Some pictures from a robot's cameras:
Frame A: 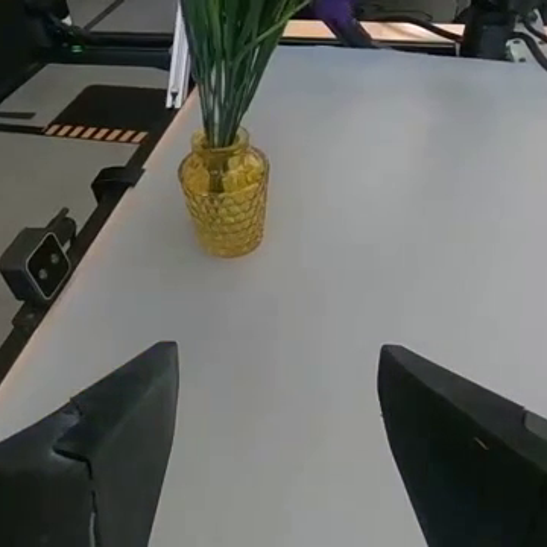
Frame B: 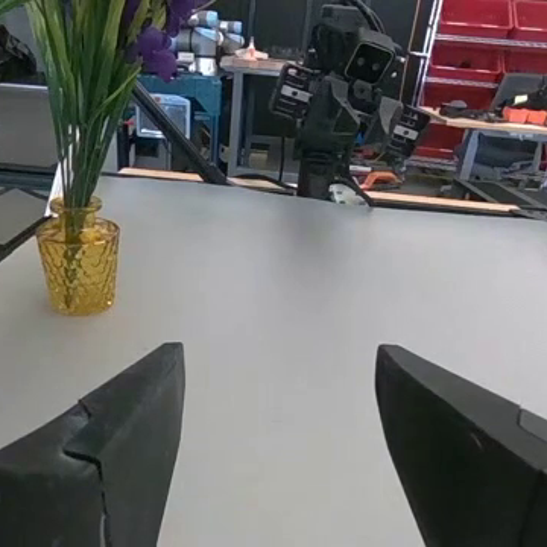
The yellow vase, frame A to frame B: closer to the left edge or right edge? Left edge
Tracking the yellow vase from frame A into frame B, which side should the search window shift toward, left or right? Left
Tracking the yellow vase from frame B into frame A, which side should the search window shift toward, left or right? Right
